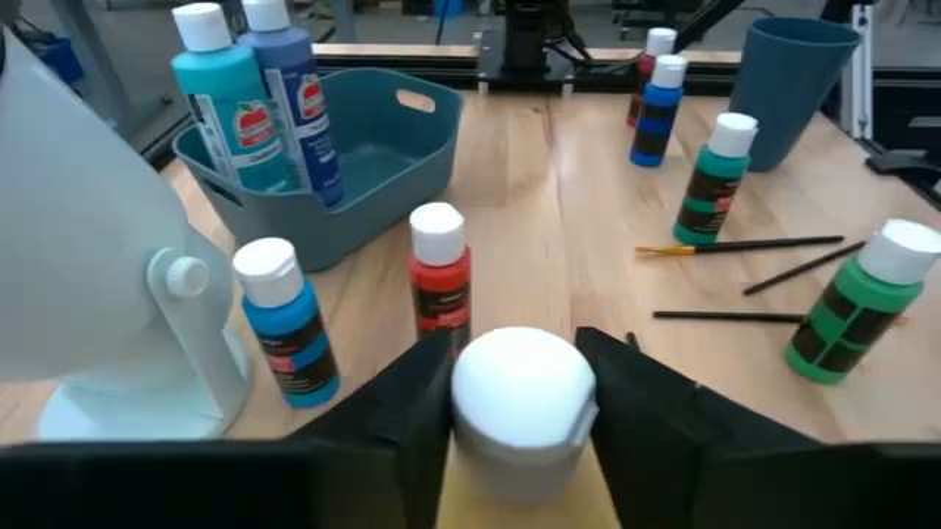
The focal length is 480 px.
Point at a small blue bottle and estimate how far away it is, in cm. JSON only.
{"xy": [280, 303], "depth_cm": 22.0}
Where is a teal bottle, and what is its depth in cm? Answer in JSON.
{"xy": [724, 160], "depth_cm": 33.1}
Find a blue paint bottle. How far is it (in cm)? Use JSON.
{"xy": [665, 87], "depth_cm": 42.4}
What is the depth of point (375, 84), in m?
0.454
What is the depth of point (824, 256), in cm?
36.9
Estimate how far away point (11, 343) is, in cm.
15.1
